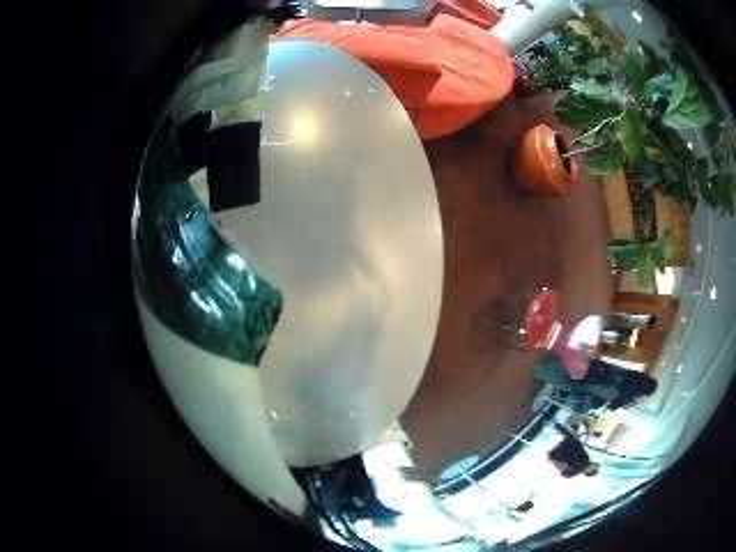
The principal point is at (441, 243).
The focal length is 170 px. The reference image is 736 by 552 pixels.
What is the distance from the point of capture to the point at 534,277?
1615mm

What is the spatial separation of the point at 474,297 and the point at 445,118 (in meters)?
1.220

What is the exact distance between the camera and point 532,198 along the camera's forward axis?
5.404 ft

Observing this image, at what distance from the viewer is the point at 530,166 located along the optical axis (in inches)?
48.42

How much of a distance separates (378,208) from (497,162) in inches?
59.20

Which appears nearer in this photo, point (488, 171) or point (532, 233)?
point (488, 171)

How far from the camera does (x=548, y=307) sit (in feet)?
3.659

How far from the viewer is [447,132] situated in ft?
3.503

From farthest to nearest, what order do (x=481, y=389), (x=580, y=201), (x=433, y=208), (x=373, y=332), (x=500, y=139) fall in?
(x=580, y=201) > (x=500, y=139) > (x=481, y=389) > (x=433, y=208) > (x=373, y=332)

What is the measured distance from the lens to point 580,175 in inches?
99.30

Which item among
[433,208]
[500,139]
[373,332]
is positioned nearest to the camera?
[373,332]

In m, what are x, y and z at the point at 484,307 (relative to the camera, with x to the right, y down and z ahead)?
(0.329, 0.499, 1.281)

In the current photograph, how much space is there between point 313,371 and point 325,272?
0.141 metres

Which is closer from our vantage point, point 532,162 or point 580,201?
point 532,162

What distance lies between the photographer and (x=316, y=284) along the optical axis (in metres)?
0.177

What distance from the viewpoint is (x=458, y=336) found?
116.2 cm

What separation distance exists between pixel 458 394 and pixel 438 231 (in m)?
1.561

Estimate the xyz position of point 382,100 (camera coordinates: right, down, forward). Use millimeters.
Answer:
(-96, -232, 219)

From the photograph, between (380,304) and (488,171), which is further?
(488,171)

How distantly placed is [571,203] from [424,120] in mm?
2466

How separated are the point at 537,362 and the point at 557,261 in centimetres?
128.7

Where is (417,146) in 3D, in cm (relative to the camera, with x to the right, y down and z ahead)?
(-3.9, -15.3, 24.8)

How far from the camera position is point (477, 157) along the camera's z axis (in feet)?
4.290
